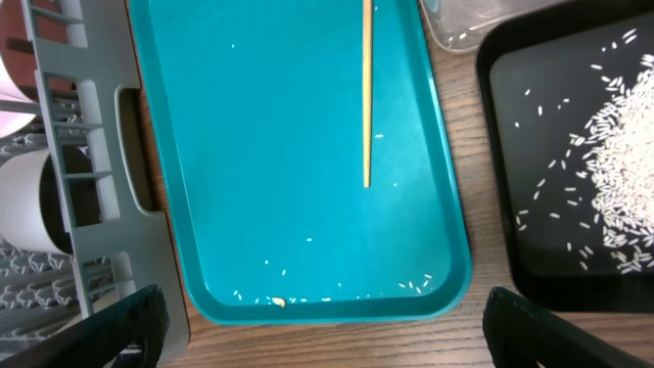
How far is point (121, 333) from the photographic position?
0.245 feet

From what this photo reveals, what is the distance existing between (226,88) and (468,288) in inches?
11.60

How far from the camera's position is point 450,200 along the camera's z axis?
0.26 meters

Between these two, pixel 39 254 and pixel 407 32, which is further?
pixel 39 254

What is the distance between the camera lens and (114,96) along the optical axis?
1.217 feet

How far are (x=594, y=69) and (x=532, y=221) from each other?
11.0cm

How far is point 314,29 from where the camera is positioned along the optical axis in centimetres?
30.0

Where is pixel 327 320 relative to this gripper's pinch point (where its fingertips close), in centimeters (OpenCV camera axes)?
(0.3, 9.2, 20.9)

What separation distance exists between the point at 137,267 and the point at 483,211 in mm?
350

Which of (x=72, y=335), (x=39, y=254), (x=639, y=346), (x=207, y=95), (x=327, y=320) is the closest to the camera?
(x=72, y=335)

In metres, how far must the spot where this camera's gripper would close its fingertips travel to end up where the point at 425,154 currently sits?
0.20

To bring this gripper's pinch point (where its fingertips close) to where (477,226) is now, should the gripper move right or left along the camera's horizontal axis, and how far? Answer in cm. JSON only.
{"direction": "right", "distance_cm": 12.0}

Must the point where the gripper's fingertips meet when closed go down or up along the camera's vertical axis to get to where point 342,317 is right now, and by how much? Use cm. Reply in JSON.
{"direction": "down", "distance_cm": 8.6}

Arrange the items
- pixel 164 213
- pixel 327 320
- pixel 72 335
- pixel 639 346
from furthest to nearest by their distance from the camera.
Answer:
pixel 164 213 → pixel 327 320 → pixel 639 346 → pixel 72 335

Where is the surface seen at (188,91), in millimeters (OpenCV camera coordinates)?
(-150, -101, 366)

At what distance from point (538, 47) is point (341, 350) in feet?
0.99

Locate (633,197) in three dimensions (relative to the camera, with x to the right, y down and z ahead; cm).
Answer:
(20.3, 1.0, 21.6)

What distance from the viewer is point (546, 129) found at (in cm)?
23.3

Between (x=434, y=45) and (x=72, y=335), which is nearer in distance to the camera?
(x=72, y=335)

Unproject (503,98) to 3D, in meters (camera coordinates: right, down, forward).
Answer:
(0.132, -0.062, 0.243)

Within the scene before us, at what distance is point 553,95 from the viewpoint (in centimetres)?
23.0

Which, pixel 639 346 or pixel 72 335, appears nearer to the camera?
pixel 72 335

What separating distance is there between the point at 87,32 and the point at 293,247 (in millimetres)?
323

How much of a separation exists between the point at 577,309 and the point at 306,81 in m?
0.27

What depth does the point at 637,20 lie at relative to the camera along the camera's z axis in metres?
0.21

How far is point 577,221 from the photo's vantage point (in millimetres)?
229

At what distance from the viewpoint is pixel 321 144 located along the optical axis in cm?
30.5
